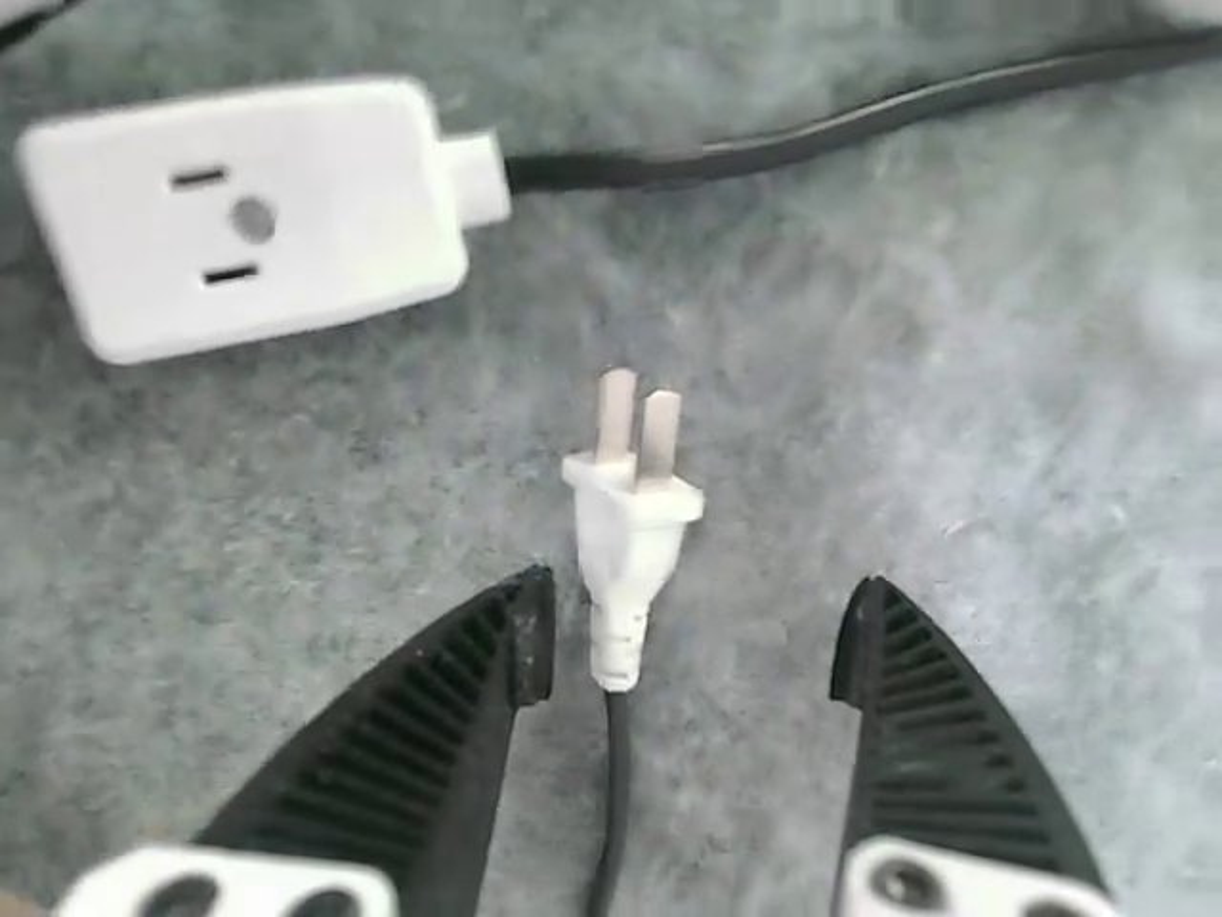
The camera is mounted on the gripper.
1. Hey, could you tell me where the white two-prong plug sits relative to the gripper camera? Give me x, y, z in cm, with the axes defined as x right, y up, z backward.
(0.0, -0.9, -13.2)
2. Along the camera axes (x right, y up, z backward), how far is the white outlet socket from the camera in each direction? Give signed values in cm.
(-4.7, 3.4, -10.7)
